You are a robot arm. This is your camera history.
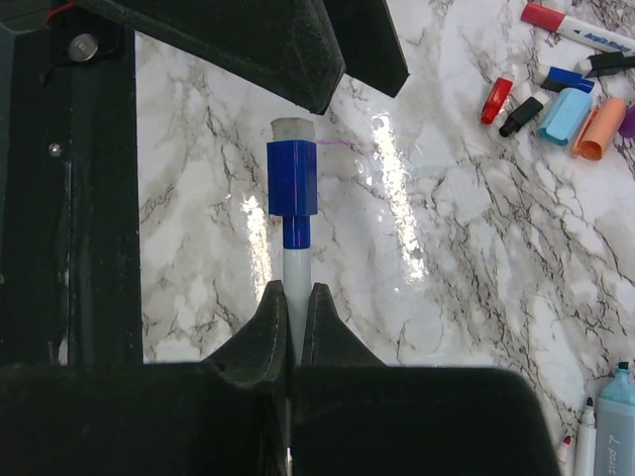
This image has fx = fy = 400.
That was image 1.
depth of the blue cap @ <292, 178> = 12 cm
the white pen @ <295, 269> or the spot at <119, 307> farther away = the spot at <119, 307>
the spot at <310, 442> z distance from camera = 3 cm
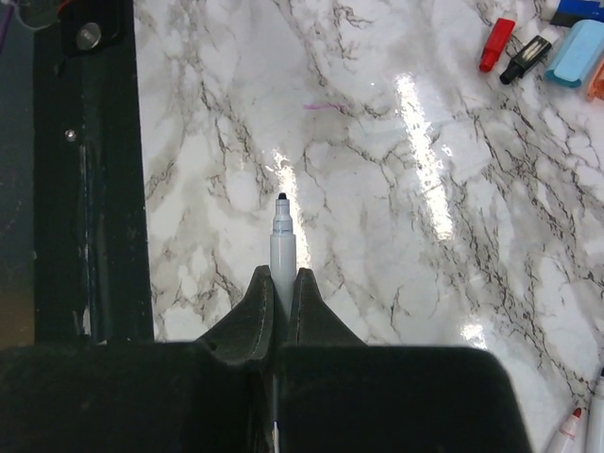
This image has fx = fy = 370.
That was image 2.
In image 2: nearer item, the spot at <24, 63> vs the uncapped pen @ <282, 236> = the uncapped pen @ <282, 236>
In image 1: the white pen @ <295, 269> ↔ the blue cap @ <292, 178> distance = 3 cm
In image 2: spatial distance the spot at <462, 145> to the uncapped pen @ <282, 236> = 19 cm
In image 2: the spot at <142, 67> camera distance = 35 cm
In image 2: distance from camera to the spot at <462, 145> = 26 cm
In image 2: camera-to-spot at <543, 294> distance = 23 cm
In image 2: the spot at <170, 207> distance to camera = 31 cm
